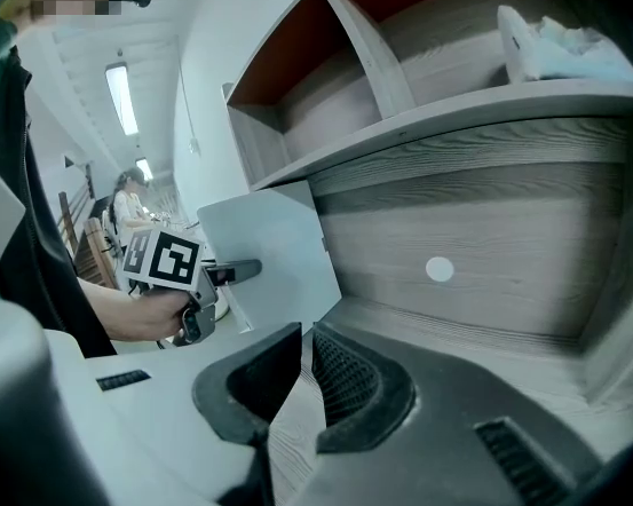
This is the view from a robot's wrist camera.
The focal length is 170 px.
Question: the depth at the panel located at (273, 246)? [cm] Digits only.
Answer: 32.3

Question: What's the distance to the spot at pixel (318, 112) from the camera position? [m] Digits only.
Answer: 0.296

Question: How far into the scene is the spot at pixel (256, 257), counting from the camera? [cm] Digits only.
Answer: 30.1

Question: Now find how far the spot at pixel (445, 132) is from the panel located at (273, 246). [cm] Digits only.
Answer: 33.1

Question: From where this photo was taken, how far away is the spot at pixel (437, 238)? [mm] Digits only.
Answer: 262

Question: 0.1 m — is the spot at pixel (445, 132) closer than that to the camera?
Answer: No

